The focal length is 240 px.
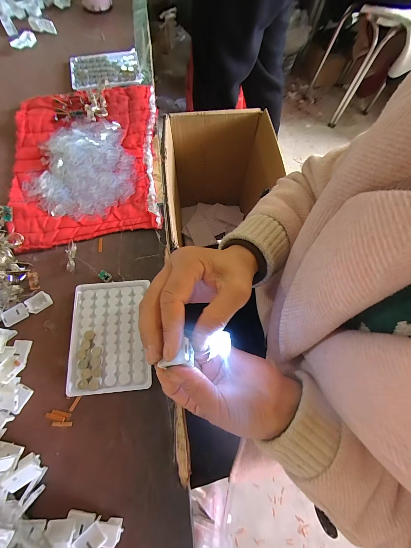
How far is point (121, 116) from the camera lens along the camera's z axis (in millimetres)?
425

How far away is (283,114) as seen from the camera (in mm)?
1479

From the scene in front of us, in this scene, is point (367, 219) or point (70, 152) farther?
point (70, 152)

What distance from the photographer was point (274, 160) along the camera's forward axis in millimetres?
1007

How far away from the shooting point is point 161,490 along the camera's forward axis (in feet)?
0.808

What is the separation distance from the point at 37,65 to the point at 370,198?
68.3 centimetres

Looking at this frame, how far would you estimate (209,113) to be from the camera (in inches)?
29.51

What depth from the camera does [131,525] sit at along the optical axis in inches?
9.33

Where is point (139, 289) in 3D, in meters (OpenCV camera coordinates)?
(-0.086, 0.020, 0.313)

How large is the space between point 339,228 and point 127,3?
2.657ft

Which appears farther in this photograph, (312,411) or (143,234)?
(143,234)

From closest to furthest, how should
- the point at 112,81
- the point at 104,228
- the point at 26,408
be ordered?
the point at 26,408, the point at 104,228, the point at 112,81

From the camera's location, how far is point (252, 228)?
0.879 feet

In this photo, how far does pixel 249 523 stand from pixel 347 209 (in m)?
1.112

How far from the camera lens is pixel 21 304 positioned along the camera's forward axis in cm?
30.0

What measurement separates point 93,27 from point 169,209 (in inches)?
16.16

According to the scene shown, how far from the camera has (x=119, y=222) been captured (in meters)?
0.349

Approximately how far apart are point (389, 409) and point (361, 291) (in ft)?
0.278

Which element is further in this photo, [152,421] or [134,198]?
[134,198]

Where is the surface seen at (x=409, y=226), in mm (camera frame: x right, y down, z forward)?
(127, -30, 148)

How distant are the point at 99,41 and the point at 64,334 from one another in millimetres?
617

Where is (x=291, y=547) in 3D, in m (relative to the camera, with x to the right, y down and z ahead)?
(0.289, 0.920, 0.800)

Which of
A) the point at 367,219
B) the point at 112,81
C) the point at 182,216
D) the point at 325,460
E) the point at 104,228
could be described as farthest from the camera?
the point at 182,216
